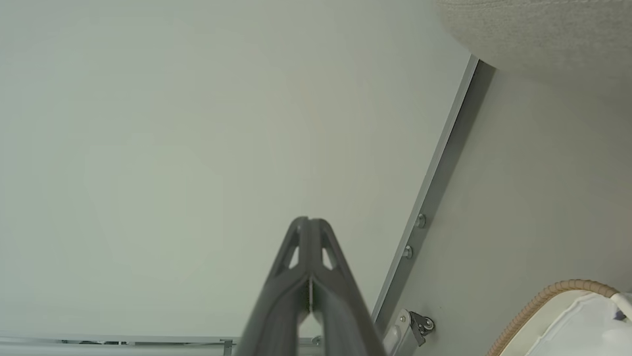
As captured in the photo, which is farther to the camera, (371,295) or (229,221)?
(371,295)

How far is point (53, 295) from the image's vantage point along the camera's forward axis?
2.326 ft

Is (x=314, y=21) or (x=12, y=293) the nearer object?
(x=314, y=21)

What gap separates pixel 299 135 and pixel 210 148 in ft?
0.59

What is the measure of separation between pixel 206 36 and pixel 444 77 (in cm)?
45.7

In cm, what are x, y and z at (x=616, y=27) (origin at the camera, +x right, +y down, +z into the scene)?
(15.9, -8.0, 17.5)

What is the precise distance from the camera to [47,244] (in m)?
0.65

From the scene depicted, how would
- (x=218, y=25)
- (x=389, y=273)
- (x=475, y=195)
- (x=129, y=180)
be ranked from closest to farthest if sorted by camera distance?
1. (x=218, y=25)
2. (x=129, y=180)
3. (x=475, y=195)
4. (x=389, y=273)

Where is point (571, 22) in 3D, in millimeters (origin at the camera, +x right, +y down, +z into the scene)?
(153, -93, 200)

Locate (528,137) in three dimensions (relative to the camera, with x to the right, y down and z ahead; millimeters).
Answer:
(377, -71, 590)

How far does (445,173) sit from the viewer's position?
2.659 feet

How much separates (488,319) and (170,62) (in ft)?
2.50

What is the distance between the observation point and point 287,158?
67.9 centimetres

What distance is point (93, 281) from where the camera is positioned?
0.71m

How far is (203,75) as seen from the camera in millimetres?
586

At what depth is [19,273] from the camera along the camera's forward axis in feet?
2.19

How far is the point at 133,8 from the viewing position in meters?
0.52

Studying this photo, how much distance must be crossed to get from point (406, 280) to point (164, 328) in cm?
68.3

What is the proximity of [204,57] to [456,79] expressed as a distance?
19.16 inches

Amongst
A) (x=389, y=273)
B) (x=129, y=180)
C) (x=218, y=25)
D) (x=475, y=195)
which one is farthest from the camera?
(x=389, y=273)

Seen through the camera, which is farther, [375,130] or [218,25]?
[375,130]

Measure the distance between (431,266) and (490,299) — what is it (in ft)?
0.66

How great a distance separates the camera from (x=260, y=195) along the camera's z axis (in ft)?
2.31
